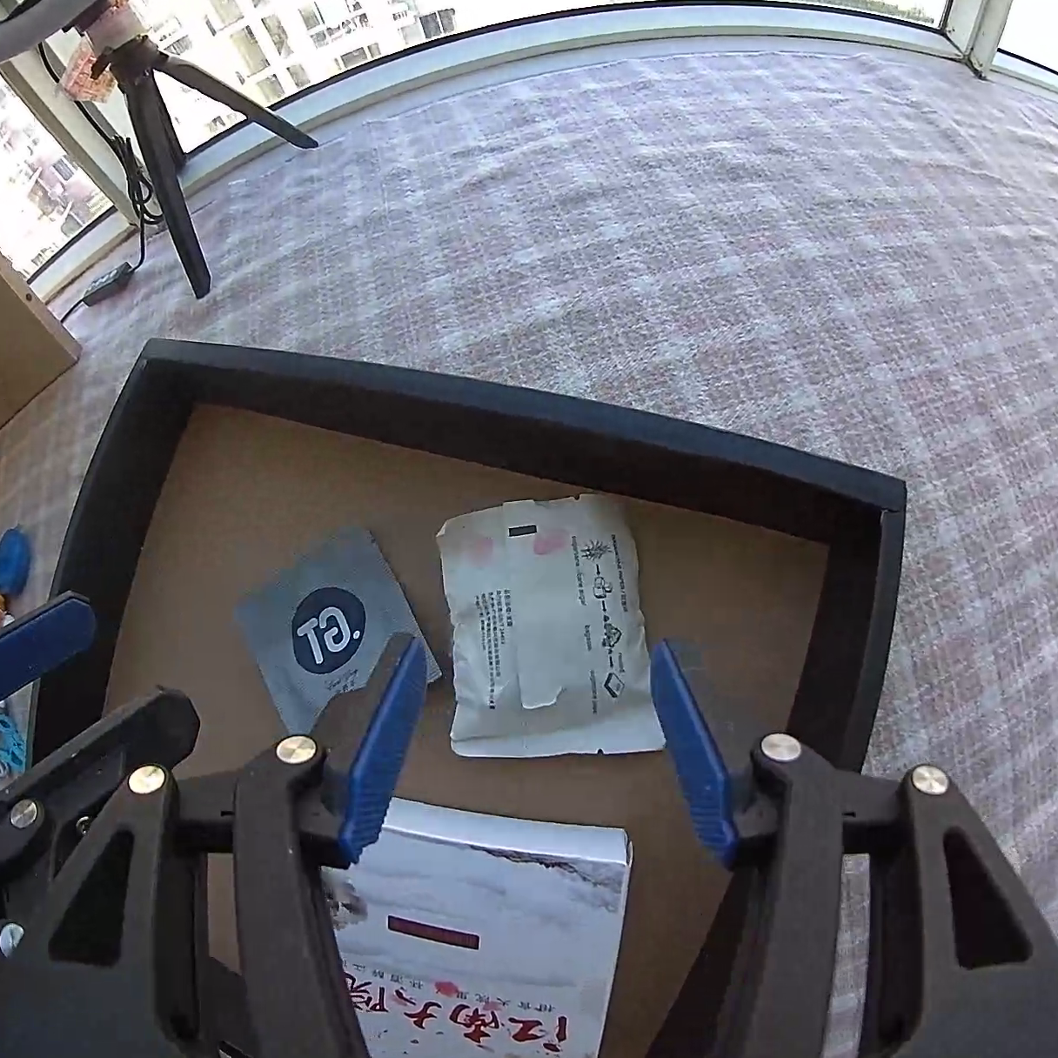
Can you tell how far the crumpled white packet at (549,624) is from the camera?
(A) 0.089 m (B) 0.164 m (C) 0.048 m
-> B
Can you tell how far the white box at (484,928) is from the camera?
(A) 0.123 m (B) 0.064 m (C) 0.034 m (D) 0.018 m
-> A
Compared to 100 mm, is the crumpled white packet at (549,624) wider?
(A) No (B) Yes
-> A
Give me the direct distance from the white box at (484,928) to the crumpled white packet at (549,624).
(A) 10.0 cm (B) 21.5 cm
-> A
